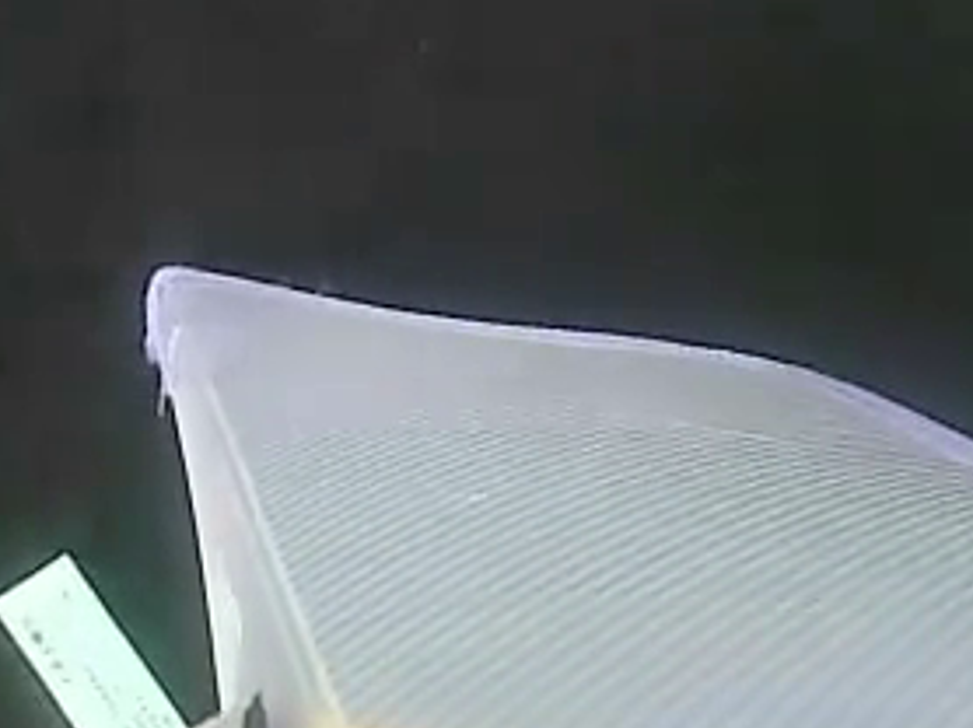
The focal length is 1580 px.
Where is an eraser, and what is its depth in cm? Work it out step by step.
Pixel: (89, 663)
Edge pixels: (46, 694), (127, 639)
Span in pixels = √((127 − 46)² + (694 − 639)²) = 98 px
True span ≈ 1.8 cm
Depth = focal length × true span / span in pixels = 1580 × 1.8 / 98 = 29.0 cm
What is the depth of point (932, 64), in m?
0.34
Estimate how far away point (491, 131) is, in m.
0.32
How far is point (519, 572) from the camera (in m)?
0.20
